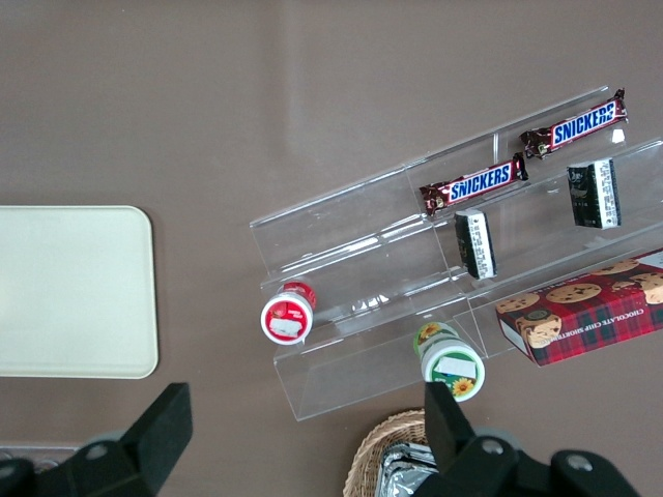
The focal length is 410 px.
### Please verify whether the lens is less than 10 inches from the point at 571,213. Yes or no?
no

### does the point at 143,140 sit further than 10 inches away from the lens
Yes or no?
yes

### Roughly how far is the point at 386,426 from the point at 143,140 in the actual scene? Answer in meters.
roughly 0.524 meters

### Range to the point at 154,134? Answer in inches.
roughly 22.5 inches

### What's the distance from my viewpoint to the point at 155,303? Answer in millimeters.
roughly 601 millimeters

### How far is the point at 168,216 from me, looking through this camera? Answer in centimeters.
roughly 58.6 centimeters

